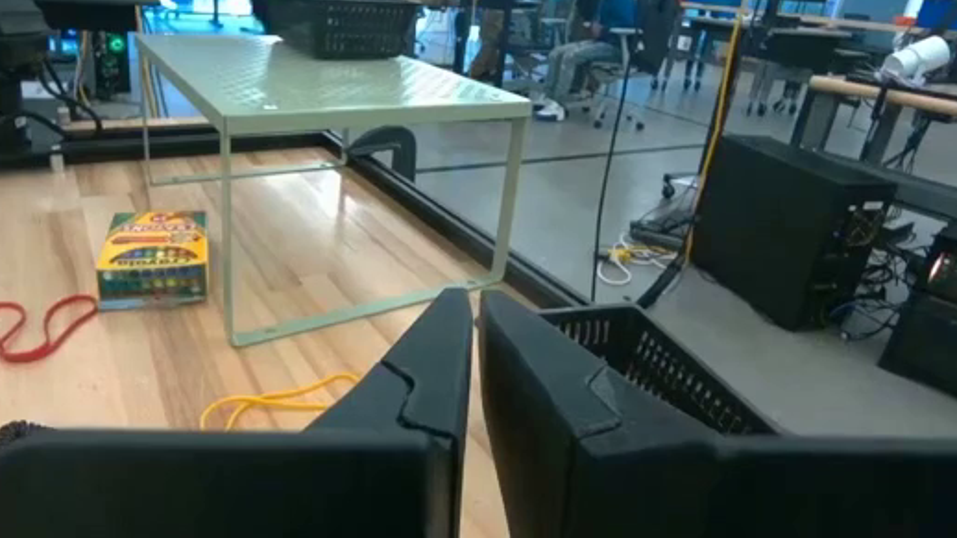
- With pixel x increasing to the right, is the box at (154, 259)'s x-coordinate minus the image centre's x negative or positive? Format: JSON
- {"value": "negative"}
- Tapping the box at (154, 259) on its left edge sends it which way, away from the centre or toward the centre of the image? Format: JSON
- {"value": "toward the centre"}
